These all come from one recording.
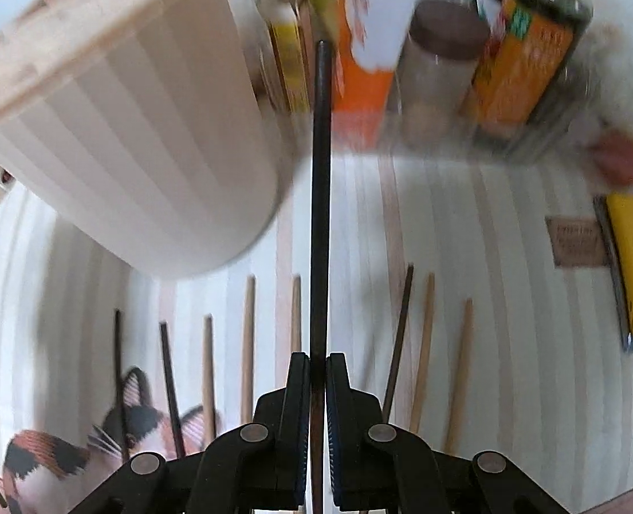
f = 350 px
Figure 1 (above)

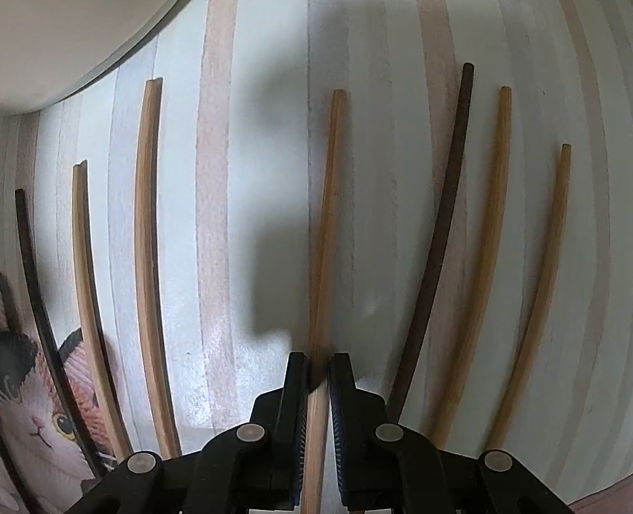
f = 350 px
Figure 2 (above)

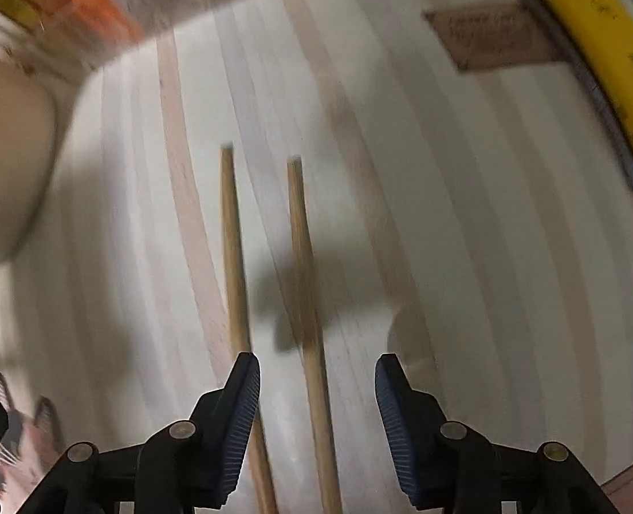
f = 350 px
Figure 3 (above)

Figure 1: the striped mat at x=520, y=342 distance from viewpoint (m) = 0.246
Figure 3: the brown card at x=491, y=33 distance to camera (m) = 0.154
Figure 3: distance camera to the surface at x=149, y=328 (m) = 0.164
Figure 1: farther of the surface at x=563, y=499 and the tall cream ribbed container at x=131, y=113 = surface at x=563, y=499
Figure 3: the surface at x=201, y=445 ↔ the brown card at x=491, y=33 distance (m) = 0.229
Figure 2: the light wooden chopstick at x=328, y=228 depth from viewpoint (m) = 0.109
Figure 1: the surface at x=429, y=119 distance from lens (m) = 0.261
